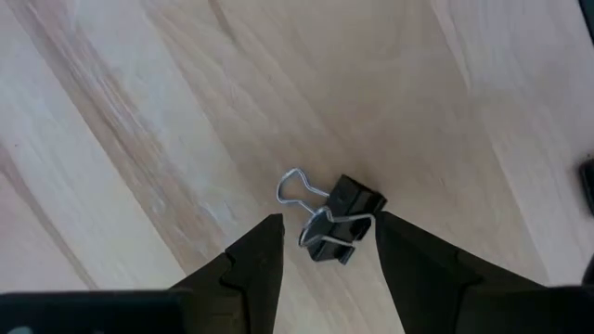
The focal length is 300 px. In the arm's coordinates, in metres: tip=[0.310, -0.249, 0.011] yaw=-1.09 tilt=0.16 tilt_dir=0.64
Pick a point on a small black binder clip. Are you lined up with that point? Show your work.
Small black binder clip: pixel (342, 223)
Spot straight below the gripper: (325, 214)
Error right in the image: about 0.007 m
Error up in the image: about -0.004 m
Image right, in the arm's axes = (cos(yaw), sin(yaw)) = (cos(-1.09), sin(-1.09)) = (0.462, -0.887)
Image up, in the arm's axes = (-sin(yaw), cos(yaw)) = (0.887, 0.462)
Move = error right * image right + error up * image up = 0.007 * (0.462, -0.887) + (-0.004) * (0.887, 0.462) = (0.000, -0.008) m
Goal = tip + move = (0.310, -0.249) + (0.000, -0.008) = (0.310, -0.257) m
Distance to move = sqrt(0.000^2 + (-0.008)^2) = 0.008 m
Lined up (within 0.02 m)? 0.008 < 0.02, so yes
